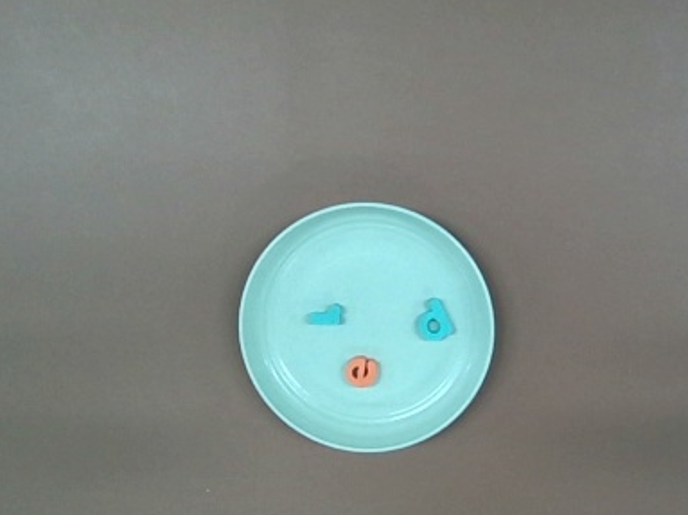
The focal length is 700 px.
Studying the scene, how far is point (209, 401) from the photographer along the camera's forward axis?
23.29 inches

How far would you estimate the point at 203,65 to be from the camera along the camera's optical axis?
0.561 metres

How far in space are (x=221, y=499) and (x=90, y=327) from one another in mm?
182

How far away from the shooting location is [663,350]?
531 mm

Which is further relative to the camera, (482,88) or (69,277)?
(69,277)

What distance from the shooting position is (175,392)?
595mm

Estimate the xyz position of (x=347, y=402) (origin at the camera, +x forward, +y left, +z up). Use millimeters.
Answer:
(566, -4, -119)

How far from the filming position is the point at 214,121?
56.5 centimetres

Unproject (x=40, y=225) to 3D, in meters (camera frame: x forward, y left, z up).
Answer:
(0.595, 0.243, 0.025)

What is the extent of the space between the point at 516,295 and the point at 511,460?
140mm

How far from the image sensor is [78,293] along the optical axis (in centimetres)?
59.7

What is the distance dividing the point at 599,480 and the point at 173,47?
1.597 ft

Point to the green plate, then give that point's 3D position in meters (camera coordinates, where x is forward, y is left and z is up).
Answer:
(390, 253), at (0.549, -0.038, 0.002)

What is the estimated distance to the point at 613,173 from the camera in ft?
1.717

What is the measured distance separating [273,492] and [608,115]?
412mm

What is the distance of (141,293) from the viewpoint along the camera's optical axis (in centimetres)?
58.9

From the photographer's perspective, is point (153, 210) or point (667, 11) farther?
point (153, 210)
